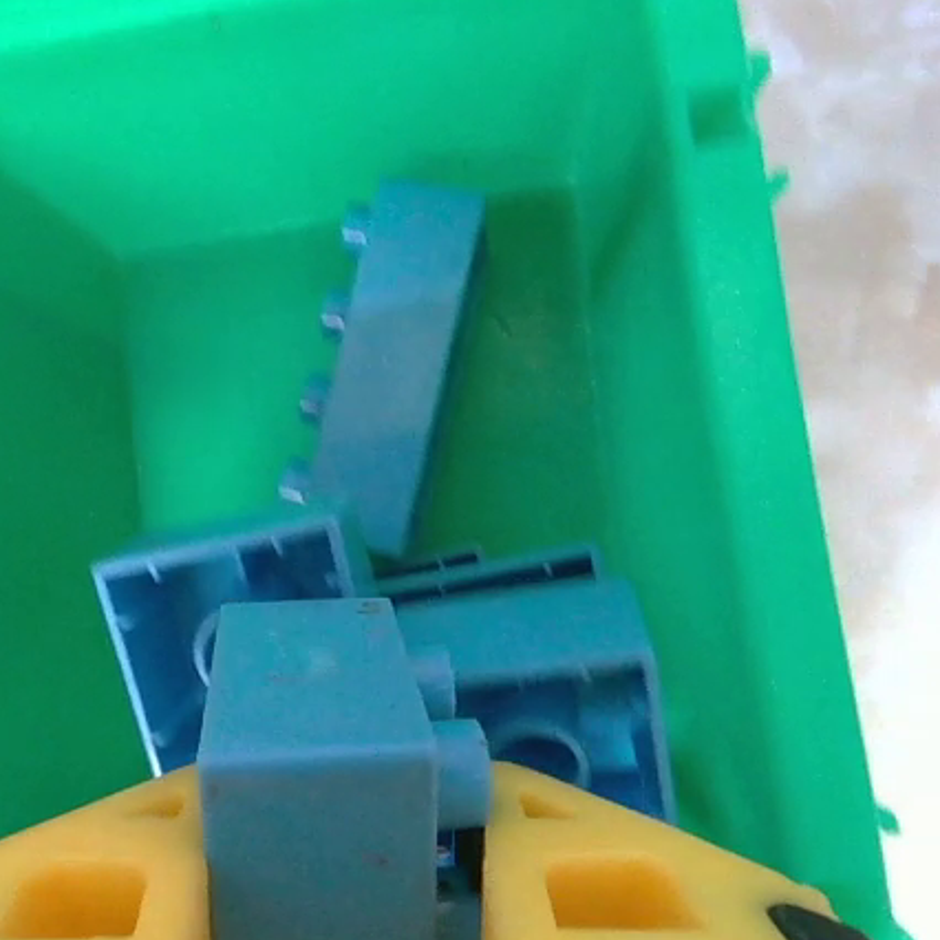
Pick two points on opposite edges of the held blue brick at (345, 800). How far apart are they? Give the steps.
Actual size ≈ 1.8 cm
Edge pixels: (201, 800), (435, 800)
Size in pixels = 435 − 201 = 234 px
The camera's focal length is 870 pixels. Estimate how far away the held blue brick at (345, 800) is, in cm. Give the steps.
Depth = focal length × actual size ÷ size in pixels = 870 × 1.8 ÷ 234 = 6.7 cm
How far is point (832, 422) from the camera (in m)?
0.168
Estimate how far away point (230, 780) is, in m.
0.067
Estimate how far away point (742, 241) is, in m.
0.102
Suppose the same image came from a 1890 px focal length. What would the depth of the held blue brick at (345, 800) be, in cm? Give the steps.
Depth = focal length × actual size ÷ size in pixels = 1890 × 1.8 ÷ 234 = 14.5 cm
